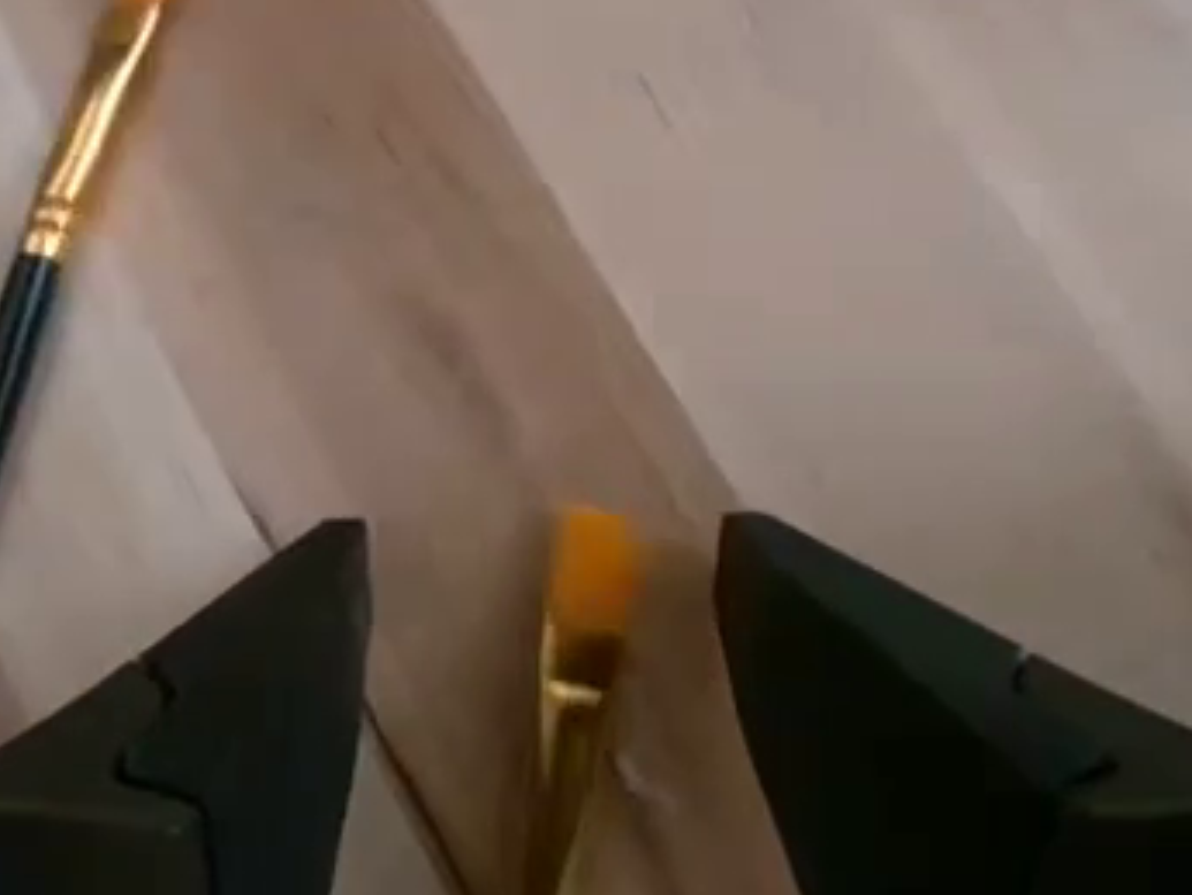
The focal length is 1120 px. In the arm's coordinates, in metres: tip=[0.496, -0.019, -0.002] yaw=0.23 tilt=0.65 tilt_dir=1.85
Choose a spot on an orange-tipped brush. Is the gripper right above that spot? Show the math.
Orange-tipped brush: pixel (596, 554)
Where the gripper would land: (560, 552)
Error right in the image ~ 0.004 m
Error up in the image ~ 0.000 m
Image right, in the arm's axes = (cos(yaw), sin(yaw)) = (cos(0.23), sin(0.23)) = (0.974, 0.228)
Image up, in the arm's axes = (-sin(yaw), cos(yaw)) = (-0.228, 0.974)
Move = error right * image right + error up * image up = 0.004 * (0.974, 0.228) + 0.000 * (-0.228, 0.974) = (0.004, 0.001) m
Goal = tip + move = (0.496, -0.019) + (0.004, 0.001) = (0.500, -0.018) m
Length of the move = sqrt(0.004**2 + 0.001**2) = 0.004 m
Lined up (within 0.02 m)? 0.004 < 0.02, so yes
